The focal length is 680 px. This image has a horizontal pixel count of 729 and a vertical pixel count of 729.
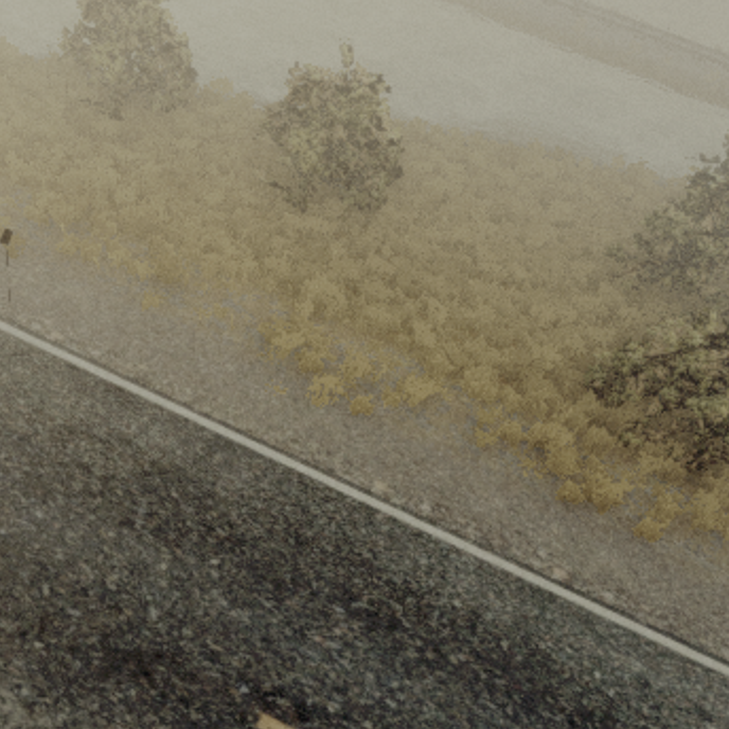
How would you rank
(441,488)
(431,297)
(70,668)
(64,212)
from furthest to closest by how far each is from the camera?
1. (431,297)
2. (64,212)
3. (441,488)
4. (70,668)

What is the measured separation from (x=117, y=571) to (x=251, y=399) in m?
3.85

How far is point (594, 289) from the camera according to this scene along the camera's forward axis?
693 inches

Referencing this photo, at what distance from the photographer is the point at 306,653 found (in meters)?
8.45

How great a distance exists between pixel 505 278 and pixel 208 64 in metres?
11.6

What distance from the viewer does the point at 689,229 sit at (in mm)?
16509

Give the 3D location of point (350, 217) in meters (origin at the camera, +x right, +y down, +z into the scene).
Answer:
(-0.41, -3.48, 16.08)

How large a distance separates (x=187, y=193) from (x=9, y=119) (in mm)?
4809

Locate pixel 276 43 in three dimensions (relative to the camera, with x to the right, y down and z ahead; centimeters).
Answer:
(-314, -1118, 2318)

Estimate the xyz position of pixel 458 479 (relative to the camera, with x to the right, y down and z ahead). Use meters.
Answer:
(1.47, 1.90, 11.64)

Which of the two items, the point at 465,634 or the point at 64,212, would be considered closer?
the point at 465,634

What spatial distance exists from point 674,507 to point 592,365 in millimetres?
3360

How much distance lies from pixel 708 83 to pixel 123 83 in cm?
2642

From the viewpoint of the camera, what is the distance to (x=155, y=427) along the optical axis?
1002cm

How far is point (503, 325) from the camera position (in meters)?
15.3

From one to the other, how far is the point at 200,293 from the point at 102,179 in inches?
148

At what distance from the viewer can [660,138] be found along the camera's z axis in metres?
26.8

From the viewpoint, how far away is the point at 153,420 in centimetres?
1010

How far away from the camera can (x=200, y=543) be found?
29.3 ft

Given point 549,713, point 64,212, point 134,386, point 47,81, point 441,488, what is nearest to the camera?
point 549,713

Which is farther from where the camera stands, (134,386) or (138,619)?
(134,386)

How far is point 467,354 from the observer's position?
45.4 feet

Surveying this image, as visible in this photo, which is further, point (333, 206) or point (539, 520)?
point (333, 206)
